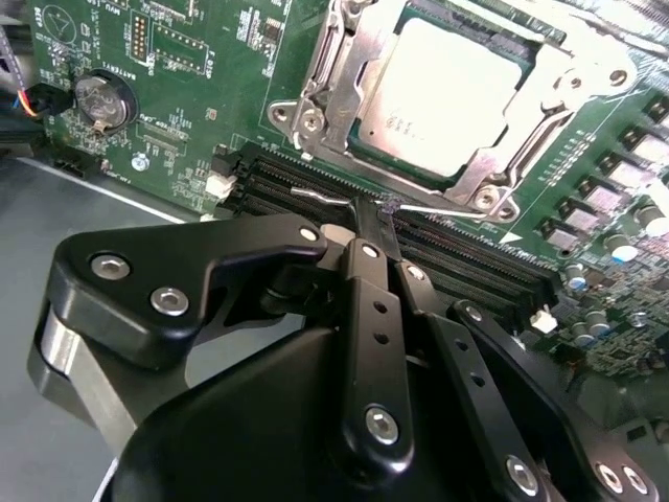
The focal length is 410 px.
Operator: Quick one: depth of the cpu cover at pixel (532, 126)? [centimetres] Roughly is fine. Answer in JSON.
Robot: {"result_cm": 13}
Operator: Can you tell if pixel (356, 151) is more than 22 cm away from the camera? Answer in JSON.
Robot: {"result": false}
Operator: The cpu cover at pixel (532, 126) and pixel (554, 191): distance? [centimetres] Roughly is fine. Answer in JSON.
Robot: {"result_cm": 3}
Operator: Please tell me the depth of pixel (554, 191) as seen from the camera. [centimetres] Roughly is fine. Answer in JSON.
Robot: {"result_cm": 15}
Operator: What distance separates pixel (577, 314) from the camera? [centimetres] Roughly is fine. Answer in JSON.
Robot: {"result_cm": 19}
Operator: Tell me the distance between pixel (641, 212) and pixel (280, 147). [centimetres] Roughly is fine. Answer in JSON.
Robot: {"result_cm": 14}
